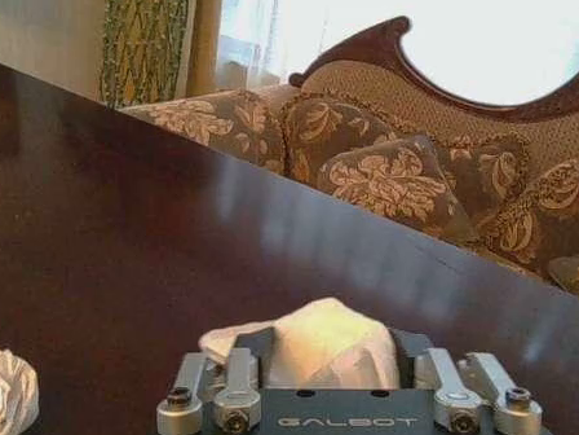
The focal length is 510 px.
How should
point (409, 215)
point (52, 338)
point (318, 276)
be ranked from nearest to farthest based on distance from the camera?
point (52, 338) < point (318, 276) < point (409, 215)

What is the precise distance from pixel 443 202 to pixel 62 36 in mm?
2148

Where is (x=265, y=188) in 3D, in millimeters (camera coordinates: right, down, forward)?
(-20, -25, 430)

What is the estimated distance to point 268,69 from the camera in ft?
8.262

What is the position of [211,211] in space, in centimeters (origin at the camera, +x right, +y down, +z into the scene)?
(-5.8, -0.4, 37.8)

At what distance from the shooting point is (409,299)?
0.316 m

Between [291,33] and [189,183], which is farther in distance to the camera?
[291,33]

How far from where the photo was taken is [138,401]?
8.49 inches

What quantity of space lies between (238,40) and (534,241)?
1887 mm

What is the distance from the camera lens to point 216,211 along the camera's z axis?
0.379 metres

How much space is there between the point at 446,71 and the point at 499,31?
0.246 metres

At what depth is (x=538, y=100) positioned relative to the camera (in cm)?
141.3

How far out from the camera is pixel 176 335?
0.254 metres

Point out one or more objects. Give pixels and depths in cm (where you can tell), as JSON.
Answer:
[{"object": "dark glossy wooden table", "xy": [93, 227], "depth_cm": 33.1}, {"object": "crumpled white paper ball", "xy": [318, 334]}]

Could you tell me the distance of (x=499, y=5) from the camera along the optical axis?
190.6cm

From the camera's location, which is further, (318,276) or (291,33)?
(291,33)

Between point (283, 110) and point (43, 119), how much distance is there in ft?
3.591

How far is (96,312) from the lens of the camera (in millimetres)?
259
